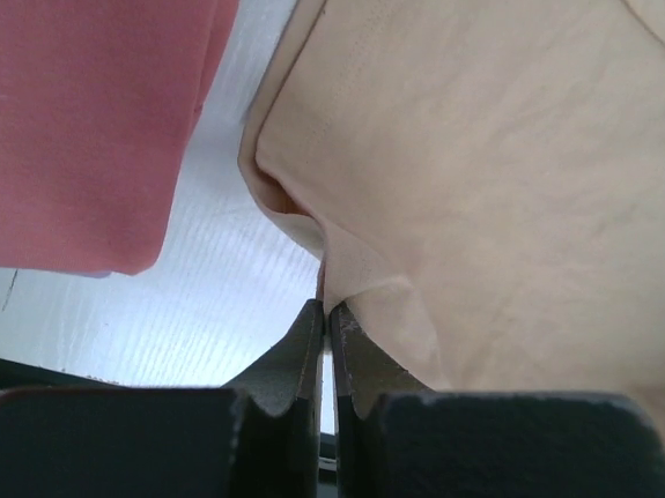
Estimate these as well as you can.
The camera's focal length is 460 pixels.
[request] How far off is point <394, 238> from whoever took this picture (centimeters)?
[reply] About 22.0 centimeters from the camera.
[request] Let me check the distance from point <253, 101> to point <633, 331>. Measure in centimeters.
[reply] That's roughly 26.2 centimeters.
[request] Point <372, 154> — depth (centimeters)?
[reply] That's 19.9 centimeters.
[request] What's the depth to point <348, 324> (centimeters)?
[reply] Approximately 11.7 centimeters.
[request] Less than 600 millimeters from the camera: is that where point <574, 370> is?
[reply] Yes.
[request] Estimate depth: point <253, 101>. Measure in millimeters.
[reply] Roughly 182 millimeters.
